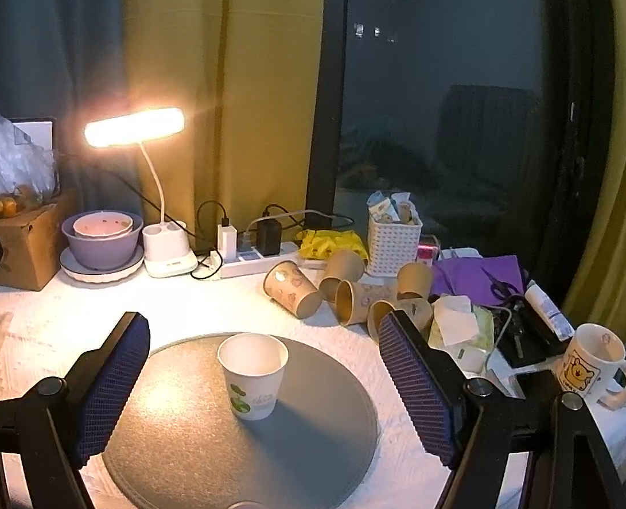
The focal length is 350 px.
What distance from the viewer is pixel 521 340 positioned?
490 mm

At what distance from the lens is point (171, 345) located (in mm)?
459

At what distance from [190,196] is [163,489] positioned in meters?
0.53

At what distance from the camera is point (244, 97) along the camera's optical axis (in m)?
0.58

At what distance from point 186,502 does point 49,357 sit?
28.5cm

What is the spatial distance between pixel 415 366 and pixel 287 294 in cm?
46.7

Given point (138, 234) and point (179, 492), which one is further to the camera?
point (138, 234)

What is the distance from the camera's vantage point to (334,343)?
516mm

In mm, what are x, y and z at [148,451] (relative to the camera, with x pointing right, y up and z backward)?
(-160, -210, -297)

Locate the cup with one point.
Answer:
(252, 375)

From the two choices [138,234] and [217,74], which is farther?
[138,234]

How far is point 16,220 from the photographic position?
1.443 ft

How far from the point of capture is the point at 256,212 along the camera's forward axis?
2.330ft

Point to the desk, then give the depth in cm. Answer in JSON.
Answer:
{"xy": [52, 337], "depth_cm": 40.7}

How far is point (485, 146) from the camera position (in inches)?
37.62

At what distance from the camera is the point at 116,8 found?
0.43m

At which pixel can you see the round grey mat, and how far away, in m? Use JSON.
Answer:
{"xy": [177, 445], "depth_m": 0.313}

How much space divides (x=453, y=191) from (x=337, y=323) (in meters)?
0.62

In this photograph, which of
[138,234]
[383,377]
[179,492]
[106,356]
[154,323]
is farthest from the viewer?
[138,234]

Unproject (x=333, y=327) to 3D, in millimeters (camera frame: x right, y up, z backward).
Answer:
(33, -116, -553)
